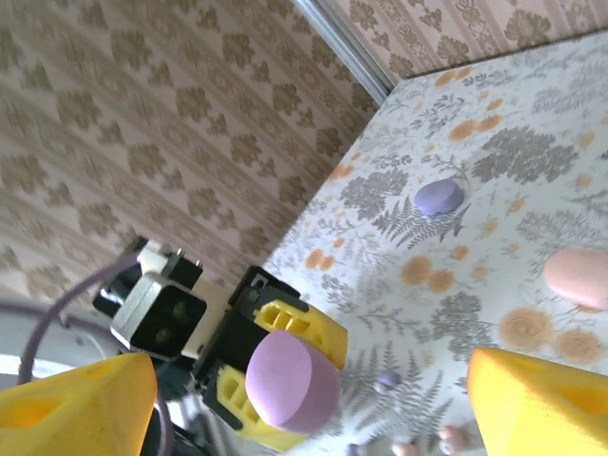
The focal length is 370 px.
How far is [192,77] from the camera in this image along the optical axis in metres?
0.71

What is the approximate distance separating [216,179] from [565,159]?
0.60m

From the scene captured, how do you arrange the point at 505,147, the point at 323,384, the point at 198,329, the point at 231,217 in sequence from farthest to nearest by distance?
1. the point at 231,217
2. the point at 505,147
3. the point at 198,329
4. the point at 323,384

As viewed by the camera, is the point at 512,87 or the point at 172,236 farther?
the point at 172,236

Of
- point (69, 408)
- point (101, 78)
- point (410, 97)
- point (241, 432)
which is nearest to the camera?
point (69, 408)

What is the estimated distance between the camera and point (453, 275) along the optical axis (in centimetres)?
40.9

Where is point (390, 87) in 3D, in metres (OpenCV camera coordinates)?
(0.196, -0.326, 0.861)

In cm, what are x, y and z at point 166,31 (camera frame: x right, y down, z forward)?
(-25.8, -36.1, 67.6)

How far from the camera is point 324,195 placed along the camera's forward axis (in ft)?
2.46

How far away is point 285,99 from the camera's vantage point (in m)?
0.80

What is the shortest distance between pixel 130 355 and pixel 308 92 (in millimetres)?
801

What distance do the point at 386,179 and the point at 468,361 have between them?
0.35m

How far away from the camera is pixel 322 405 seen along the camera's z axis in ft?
0.56

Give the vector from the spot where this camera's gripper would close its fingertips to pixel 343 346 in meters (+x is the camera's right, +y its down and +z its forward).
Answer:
(0.020, 0.034, 0.124)

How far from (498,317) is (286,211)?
562mm

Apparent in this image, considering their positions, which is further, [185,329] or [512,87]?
[512,87]

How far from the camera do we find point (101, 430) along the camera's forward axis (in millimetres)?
71

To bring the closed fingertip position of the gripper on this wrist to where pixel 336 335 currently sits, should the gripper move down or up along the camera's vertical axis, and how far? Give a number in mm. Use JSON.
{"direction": "down", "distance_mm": 28}

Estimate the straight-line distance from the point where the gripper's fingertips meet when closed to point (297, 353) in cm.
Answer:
9.4

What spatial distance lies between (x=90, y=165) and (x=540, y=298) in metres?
0.71

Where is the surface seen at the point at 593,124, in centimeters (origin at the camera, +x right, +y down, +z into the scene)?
(30.7, -11.0, 39.3)

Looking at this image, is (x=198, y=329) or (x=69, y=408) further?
(x=198, y=329)

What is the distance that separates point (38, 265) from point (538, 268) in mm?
763

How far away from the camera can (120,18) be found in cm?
64.1

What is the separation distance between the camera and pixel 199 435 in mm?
552

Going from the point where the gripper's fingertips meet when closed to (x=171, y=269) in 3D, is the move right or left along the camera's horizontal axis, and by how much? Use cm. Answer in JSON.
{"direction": "left", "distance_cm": 8.4}

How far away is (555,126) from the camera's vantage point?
429mm
